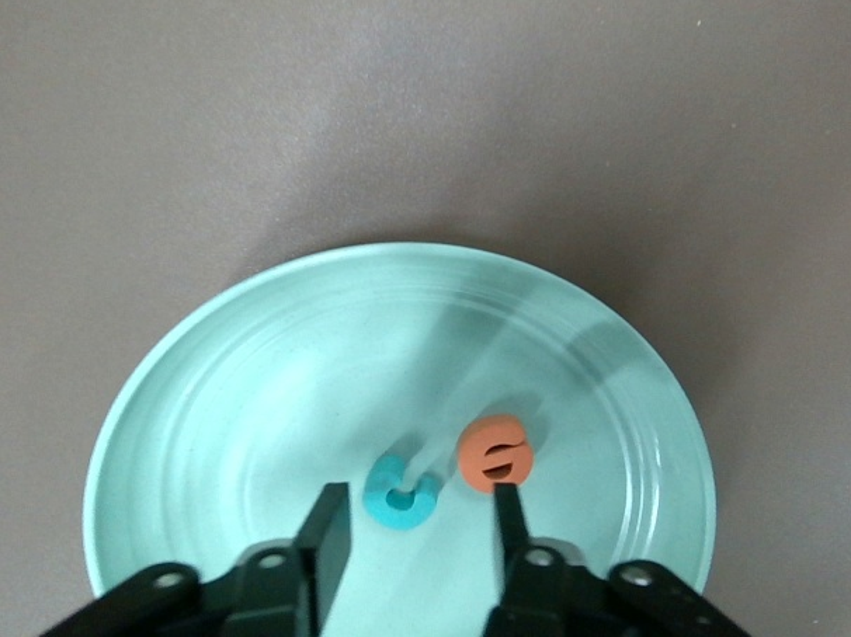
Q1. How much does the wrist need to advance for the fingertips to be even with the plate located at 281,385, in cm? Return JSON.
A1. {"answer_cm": 1.3}

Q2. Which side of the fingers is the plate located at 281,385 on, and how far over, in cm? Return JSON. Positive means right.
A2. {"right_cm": -4.5}

